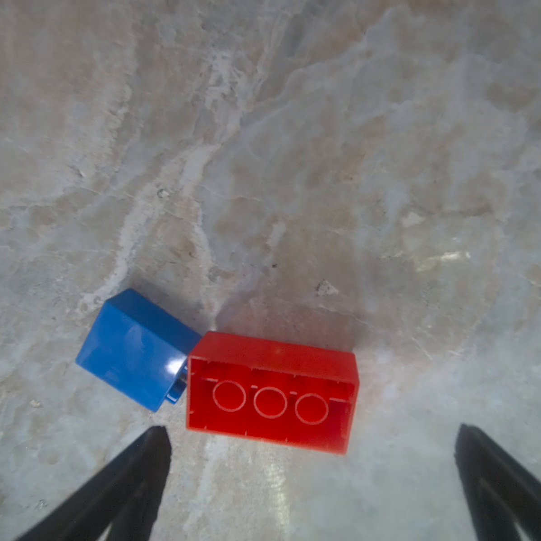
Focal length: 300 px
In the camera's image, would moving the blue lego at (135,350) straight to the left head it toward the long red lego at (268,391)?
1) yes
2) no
2

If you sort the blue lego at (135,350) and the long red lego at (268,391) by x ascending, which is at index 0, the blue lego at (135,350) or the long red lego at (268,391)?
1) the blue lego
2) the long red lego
1

